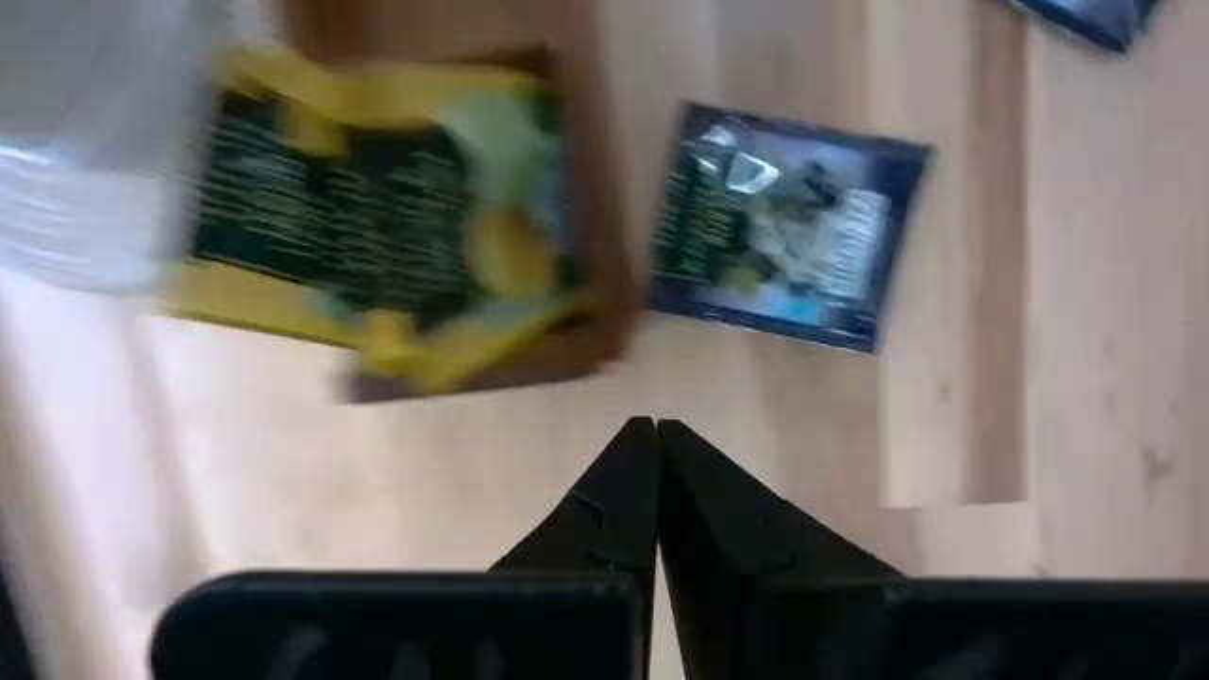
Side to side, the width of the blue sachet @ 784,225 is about 0.07 meters.
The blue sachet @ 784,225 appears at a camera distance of 0.19 meters.
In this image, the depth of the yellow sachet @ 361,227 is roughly 0.14 meters.
